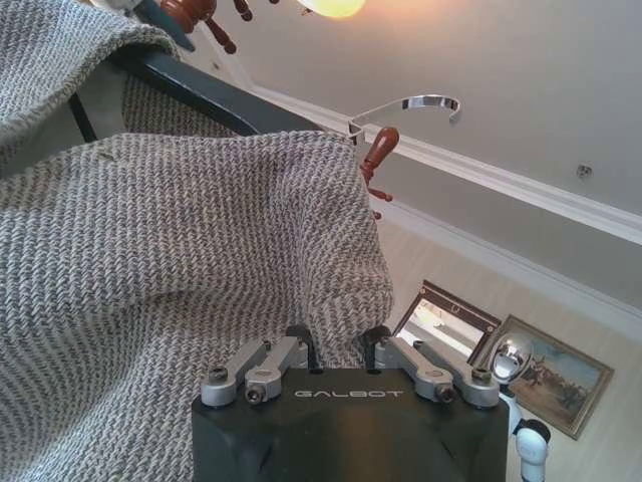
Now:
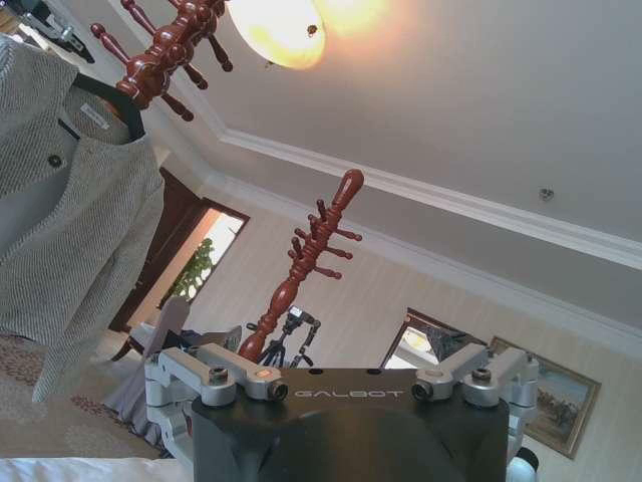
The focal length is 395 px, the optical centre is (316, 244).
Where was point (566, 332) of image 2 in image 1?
[583, 317]
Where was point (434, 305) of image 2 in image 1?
[451, 280]
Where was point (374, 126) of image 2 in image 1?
[408, 88]
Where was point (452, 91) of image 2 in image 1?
[497, 54]
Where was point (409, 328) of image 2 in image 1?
[423, 301]
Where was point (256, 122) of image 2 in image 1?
[284, 79]
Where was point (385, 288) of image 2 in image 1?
[402, 259]
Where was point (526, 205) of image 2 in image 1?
[559, 182]
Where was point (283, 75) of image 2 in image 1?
[317, 29]
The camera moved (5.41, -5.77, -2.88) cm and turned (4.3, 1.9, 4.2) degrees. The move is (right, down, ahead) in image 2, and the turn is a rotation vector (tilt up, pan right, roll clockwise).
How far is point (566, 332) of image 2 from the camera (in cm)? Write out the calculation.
In image 1: (583, 317)
Lens distortion: small
Without the rotation = (583, 317) rotated by (-4.3, -1.9, -4.2) degrees = (574, 327)
Parallax in x = 574 − 566 = 8 px, too small to triangulate
Depth ≈ 319.5 cm
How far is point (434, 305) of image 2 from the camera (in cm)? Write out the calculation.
In image 1: (451, 280)
Lens distortion: small
Without the rotation = (451, 280) rotated by (-4.3, -1.9, -4.2) degrees = (441, 300)
Parallax in x = 441 − 434 = 7 px, too small to triangulate
Depth ≈ 368.2 cm
